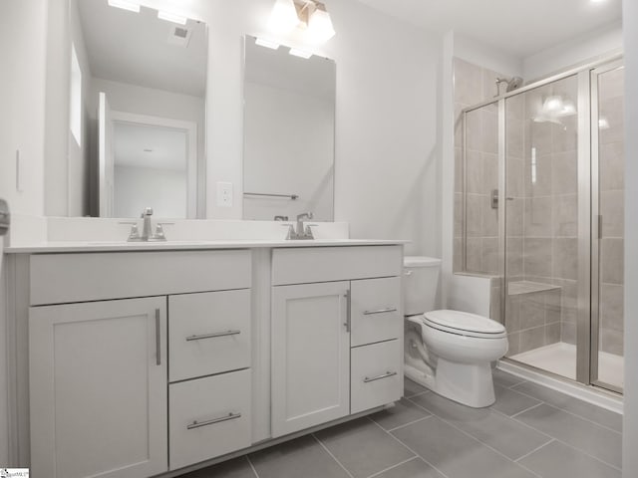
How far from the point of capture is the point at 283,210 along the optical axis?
189cm

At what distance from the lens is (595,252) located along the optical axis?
6.20 feet

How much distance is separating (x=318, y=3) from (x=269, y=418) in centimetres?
212

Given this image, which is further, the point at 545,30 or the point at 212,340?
the point at 545,30

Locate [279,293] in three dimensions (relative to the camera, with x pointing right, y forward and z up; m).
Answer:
(-0.16, 1.32, -0.22)

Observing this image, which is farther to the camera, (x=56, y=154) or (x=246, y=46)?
(x=246, y=46)

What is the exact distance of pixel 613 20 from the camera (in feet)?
7.44

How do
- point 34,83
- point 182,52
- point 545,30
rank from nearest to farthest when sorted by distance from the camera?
point 34,83 → point 182,52 → point 545,30

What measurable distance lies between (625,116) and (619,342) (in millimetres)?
1720

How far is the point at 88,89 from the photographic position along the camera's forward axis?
149 centimetres

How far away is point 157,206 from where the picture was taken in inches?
62.4

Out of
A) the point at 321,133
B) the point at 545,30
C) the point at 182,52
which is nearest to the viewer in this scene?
the point at 182,52

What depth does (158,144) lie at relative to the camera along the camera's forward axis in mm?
1618

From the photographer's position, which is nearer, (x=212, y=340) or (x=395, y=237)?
(x=212, y=340)

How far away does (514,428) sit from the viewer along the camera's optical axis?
152 cm

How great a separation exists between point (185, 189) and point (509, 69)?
2.77 meters

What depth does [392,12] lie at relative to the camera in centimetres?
222

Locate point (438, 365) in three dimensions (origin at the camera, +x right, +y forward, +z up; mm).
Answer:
(673, 1868, -718)

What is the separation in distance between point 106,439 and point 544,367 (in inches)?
92.6

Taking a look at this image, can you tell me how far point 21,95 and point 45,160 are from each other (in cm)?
26

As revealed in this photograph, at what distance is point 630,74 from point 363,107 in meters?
1.38

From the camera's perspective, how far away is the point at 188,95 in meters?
1.66

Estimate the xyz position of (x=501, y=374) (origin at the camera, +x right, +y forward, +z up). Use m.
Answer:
(1.18, 2.14, -0.88)
